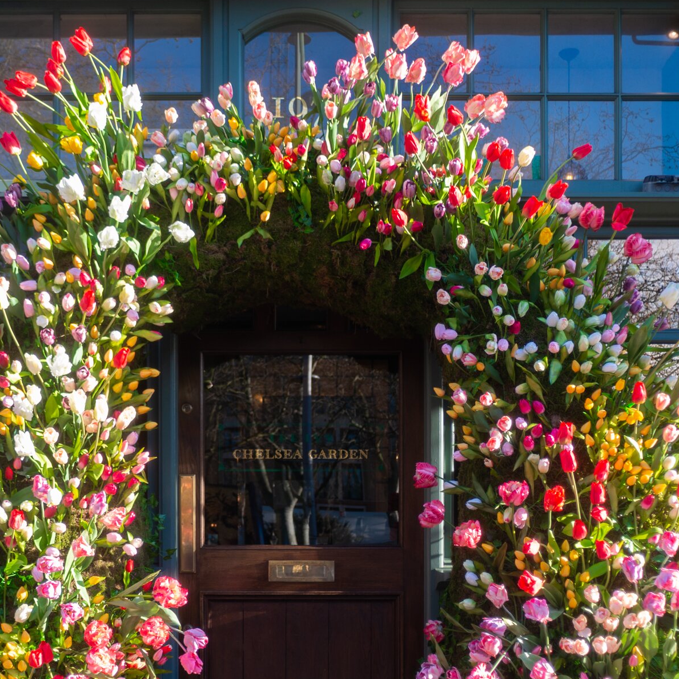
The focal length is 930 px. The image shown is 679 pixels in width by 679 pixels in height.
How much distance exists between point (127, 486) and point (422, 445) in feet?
5.78

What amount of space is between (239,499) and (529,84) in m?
2.90

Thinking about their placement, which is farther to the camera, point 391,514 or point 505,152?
point 391,514

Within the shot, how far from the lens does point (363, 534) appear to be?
527cm

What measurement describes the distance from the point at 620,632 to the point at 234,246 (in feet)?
8.02

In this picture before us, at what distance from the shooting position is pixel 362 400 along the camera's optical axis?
5320 millimetres

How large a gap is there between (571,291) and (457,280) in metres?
0.51

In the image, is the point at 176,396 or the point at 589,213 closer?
the point at 589,213

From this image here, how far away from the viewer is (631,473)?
408cm

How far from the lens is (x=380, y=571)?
5237 mm

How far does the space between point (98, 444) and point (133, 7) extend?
8.90 ft

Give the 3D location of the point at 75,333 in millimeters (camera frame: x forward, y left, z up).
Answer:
(3979, 1139, 25)

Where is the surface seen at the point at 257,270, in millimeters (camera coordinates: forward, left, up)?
(4577, 406, 339)

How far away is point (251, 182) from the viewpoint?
431 centimetres

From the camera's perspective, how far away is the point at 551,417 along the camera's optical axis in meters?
4.30

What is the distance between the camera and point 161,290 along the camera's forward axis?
428cm

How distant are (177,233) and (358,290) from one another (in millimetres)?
1014

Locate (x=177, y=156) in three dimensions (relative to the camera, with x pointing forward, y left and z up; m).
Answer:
(4.29, 0.75, 0.84)

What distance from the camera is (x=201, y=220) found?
439 centimetres

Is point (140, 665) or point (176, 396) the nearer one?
point (140, 665)

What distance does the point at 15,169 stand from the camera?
523 centimetres
